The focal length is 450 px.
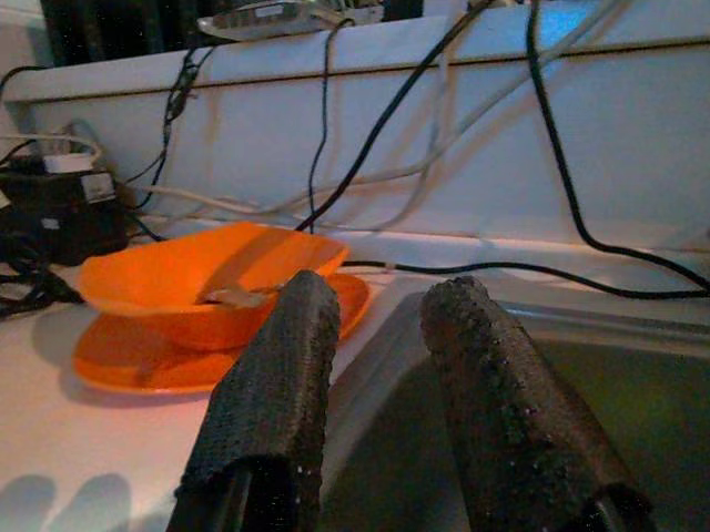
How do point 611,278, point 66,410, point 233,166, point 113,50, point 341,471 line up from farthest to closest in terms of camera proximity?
point 113,50, point 233,166, point 611,278, point 66,410, point 341,471

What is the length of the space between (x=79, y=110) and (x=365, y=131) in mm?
448

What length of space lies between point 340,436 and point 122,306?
154mm

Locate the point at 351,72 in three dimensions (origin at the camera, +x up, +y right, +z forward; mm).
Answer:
(181, -3, 422)

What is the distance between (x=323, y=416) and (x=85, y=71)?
2.166 feet

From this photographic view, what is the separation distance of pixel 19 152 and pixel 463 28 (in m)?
0.628

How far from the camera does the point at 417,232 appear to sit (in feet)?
1.504

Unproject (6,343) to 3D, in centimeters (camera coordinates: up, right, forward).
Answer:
(-6.6, -28.6, 36.5)

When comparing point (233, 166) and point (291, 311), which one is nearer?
point (291, 311)

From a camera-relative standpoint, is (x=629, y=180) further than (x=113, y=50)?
No

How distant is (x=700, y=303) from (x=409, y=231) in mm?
254

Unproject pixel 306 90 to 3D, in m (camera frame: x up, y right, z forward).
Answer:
(0.173, -0.047, 0.445)

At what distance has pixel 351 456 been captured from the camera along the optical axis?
0.785ft

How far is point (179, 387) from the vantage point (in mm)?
280

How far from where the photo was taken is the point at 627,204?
0.366 m

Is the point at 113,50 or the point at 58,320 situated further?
the point at 113,50

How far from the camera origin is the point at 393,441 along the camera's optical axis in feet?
0.892

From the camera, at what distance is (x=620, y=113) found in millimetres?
345

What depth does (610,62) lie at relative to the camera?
336 millimetres

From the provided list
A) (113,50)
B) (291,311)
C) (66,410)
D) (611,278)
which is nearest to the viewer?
(291,311)

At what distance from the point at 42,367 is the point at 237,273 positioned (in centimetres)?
16.4

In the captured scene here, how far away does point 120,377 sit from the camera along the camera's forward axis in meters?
0.295

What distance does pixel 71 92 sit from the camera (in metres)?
0.597
